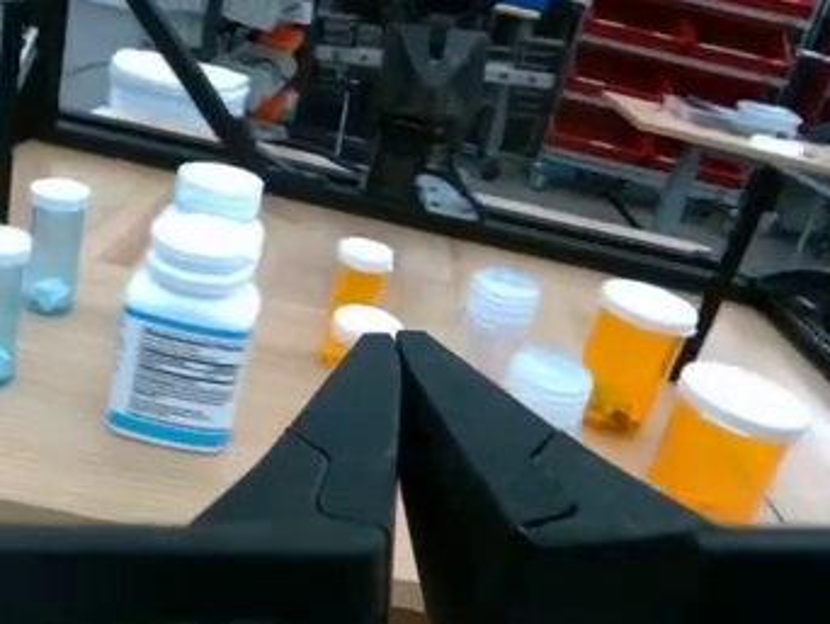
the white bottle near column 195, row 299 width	0.05 m.
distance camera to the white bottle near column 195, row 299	0.28 m.
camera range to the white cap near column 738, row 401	0.29 m.
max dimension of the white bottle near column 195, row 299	0.09 m.
